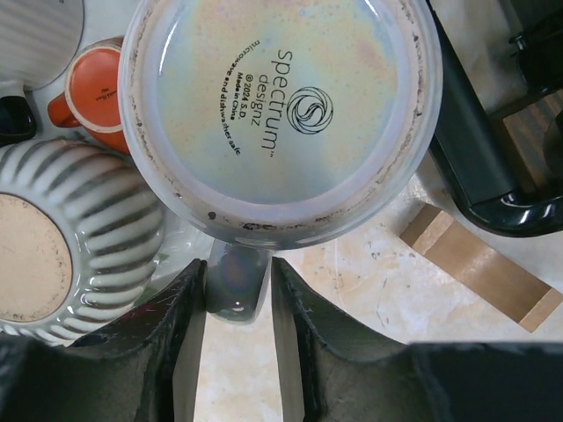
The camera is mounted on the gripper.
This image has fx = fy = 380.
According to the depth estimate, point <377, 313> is 9.1 inches from the camera.
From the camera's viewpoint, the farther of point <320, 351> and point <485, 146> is point <485, 146>.
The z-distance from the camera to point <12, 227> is 5.8 inches.
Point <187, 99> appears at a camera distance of 3.8 inches.
